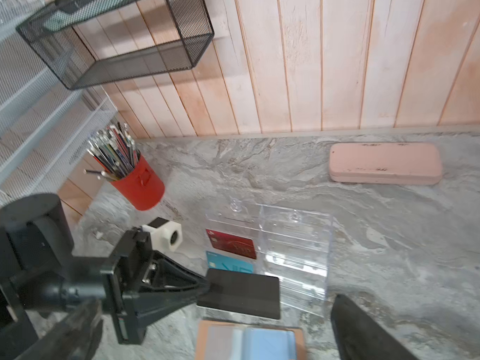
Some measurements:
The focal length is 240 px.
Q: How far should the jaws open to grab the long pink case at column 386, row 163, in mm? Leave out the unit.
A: 73
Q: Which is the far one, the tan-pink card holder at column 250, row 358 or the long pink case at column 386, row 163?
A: long pink case
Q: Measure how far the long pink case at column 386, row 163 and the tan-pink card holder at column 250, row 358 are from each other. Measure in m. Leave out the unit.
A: 0.373
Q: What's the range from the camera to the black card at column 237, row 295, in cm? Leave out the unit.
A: 25.0
